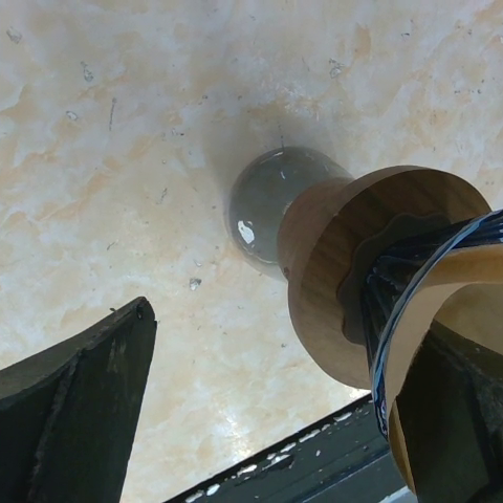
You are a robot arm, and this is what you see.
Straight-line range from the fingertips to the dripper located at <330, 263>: 1.5 inches.
